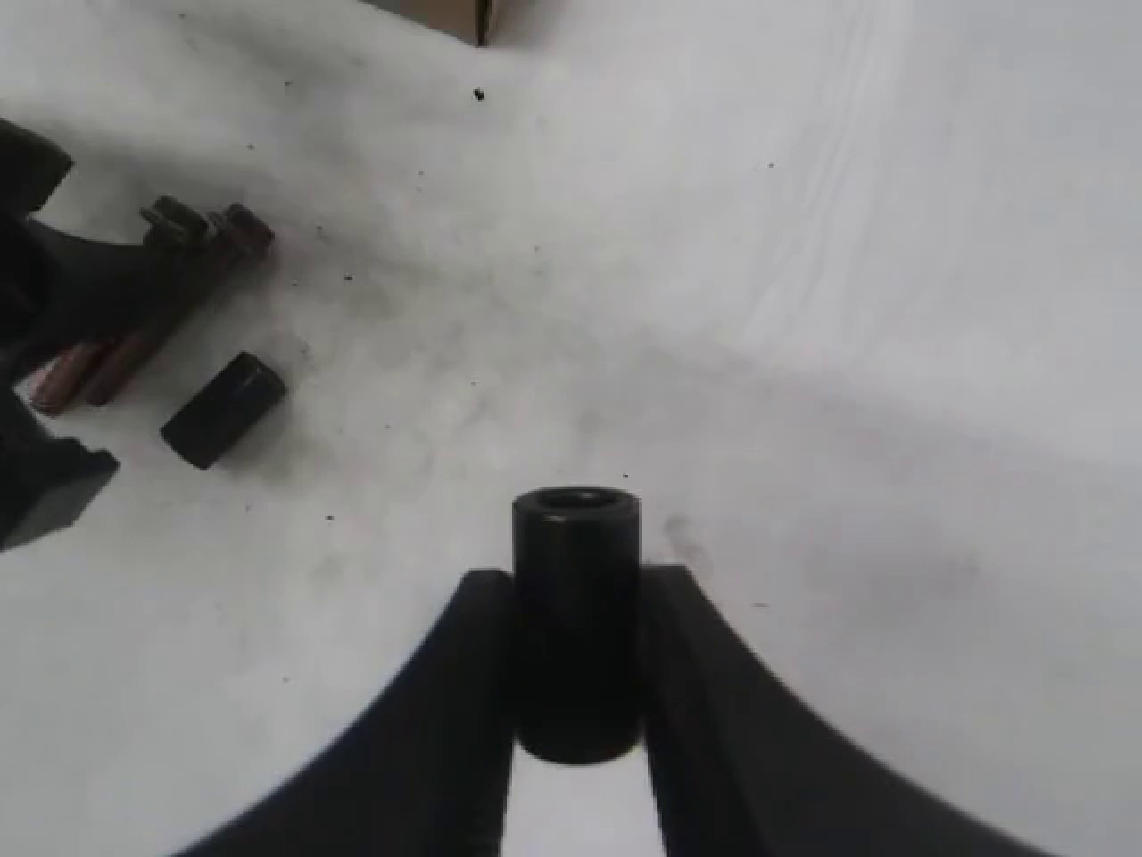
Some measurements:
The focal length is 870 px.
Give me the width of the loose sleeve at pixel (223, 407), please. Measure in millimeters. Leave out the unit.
18
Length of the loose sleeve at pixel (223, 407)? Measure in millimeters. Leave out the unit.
35
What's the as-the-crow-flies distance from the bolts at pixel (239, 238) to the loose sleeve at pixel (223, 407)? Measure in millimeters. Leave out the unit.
51
